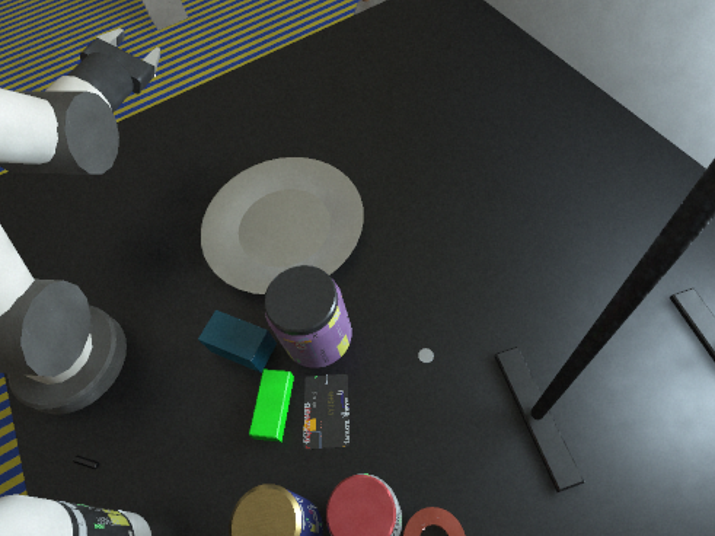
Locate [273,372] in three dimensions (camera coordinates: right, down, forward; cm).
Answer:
(-10.3, 12.7, 63.1)

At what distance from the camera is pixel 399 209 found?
2.484 feet

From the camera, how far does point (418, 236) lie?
730 mm

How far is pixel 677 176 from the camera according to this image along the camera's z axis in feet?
2.40

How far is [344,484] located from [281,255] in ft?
1.13

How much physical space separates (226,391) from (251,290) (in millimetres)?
133

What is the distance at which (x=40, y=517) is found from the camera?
0.42 m

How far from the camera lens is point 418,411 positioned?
61.3 centimetres

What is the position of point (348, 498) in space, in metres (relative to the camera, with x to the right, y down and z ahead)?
(-0.008, 0.215, 0.485)

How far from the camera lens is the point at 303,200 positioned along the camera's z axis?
30.69 inches

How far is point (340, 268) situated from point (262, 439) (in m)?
0.24

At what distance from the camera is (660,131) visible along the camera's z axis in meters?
0.77

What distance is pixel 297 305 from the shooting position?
0.57 metres

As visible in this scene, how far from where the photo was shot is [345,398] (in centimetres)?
62.9

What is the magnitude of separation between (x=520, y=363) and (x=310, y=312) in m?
0.26

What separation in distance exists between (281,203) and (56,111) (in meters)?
0.31

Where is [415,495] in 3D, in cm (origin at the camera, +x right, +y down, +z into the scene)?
(6.4, 24.9, 57.0)
